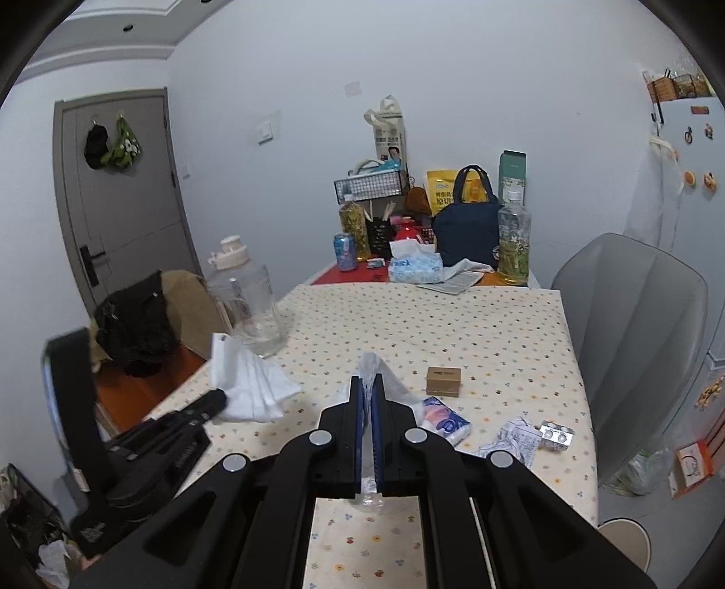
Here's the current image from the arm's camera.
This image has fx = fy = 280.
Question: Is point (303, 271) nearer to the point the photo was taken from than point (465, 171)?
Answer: nope

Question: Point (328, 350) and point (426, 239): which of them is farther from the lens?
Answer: point (426, 239)

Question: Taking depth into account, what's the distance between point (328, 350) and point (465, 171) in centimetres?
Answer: 63.1 cm

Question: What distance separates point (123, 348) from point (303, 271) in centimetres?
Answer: 95.8 cm

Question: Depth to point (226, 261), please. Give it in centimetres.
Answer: 43.4 cm

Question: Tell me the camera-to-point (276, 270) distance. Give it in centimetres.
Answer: 143.6 cm

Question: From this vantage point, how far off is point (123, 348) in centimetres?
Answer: 51.3 cm

